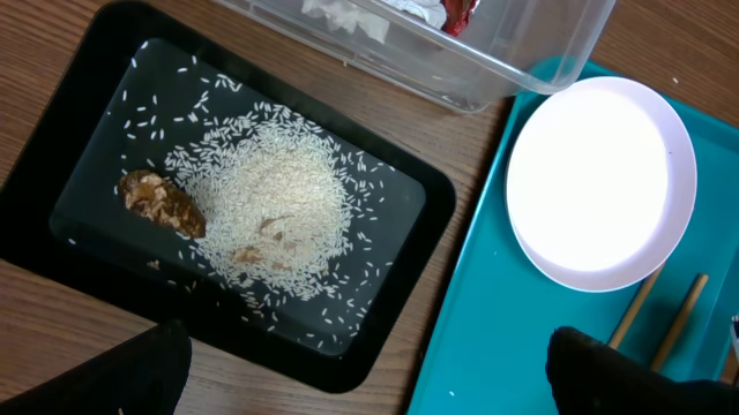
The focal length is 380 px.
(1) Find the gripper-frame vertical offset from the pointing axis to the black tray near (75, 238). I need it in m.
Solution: Down: 0.067 m.
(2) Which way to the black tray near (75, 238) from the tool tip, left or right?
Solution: Left.
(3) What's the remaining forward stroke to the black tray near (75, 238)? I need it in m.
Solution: 0.164 m.
